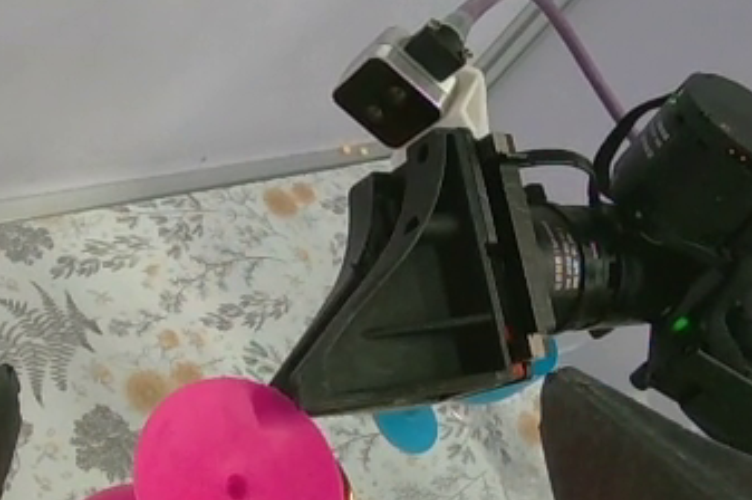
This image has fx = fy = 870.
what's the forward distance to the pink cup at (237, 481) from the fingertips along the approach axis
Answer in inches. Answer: Around 2.0 inches to go.
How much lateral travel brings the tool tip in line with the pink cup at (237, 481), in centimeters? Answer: Estimate: 1.6 centimeters to the left.
